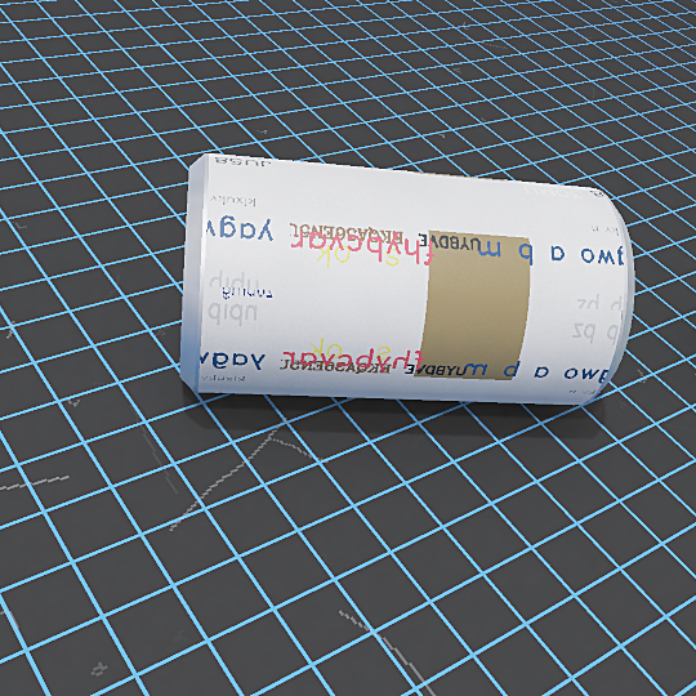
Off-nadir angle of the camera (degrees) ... 49°
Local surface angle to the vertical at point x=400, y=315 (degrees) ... 26°
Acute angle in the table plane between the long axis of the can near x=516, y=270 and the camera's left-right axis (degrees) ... 5°
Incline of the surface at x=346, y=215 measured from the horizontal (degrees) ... 22°
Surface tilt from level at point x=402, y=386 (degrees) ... 70°
